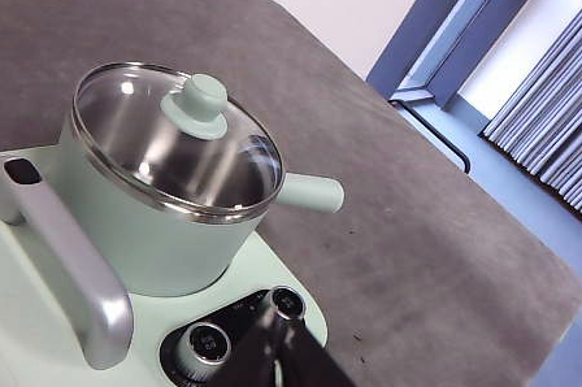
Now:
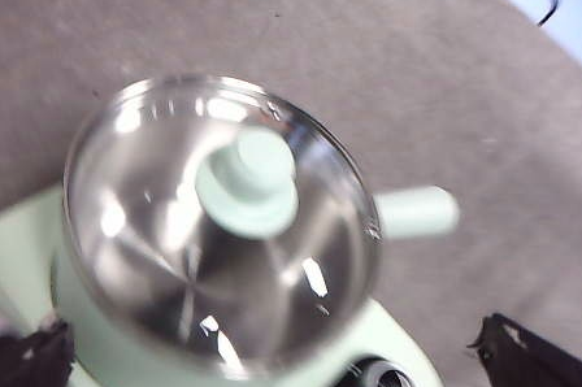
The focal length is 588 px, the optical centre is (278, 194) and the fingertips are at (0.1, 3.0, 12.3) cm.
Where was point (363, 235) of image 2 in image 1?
[269, 169]
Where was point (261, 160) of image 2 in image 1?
[207, 90]
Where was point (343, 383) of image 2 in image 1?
[249, 299]
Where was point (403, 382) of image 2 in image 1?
[295, 299]
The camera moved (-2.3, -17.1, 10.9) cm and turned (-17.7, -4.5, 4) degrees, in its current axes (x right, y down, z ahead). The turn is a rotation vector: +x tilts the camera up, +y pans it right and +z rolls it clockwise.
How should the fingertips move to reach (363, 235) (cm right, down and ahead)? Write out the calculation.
In image 1: (269, 169)
Lens distortion: small
Corrected for the turn = (269, 169) rotated by (17.7, 4.5, -4) degrees = (308, -23)
Shift in y = -23 - 235 = -258 px
Pixels from centre = -23 - 194 = -217 px
Depth = (focal length * move down - pixels from centre * move ahead) / shift = (588 * (-17.1) - (-217) * 10.9) / (-258) = (-10054.8 - (-2365.3)) / (-258) = -7689.5 / (-258) = 29.8 cm
Right of the camera = (x - centre x) * depth / focal length = (363 - 278) * 29.8 / 588 = 4.3 cm
Down from the camera = (y - centre y) * depth / focal length = (235 - 194) * 29.8 / 588 = 2.1 cm
Offset = (right, down, depth) - fingertips = (4.3, 2.1, 29.8) - (0.1, 3.0, 12.3) = (4.2, -0.9, 17.5) cm
Between the fingers? no
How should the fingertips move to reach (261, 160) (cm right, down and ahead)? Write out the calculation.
In image 1: (207, 90)
Lens distortion: small
Corrected for the turn = (207, 90) rotated by (17.7, 4.5, -4) degrees = (234, -109)
Shift in y = -109 - 160 = -269 px
Pixels from centre = -109 - 194 = -303 px
Depth = (focal length * move down - pixels from centre * move ahead) / shift = (588 * (-17.1) - (-303) * 10.9) / (-269) = (-10054.8 - (-3302.7)) / (-269) = -6752.1 / (-269) = 25.1 cm
Right of the camera = (x - centre x) * depth / focal length = (261 - 278) * 25.1 / 588 = -0.7 cm
Down from the camera = (y - centre y) * depth / focal length = (160 - 194) * 25.1 / 588 = -1.5 cm
Offset = (right, down, depth) - fingertips = (-0.7, -1.5, 25.1) - (0.1, 3.0, 12.3) = (-0.8, -4.5, 12.8) cm
Between the fingers? no
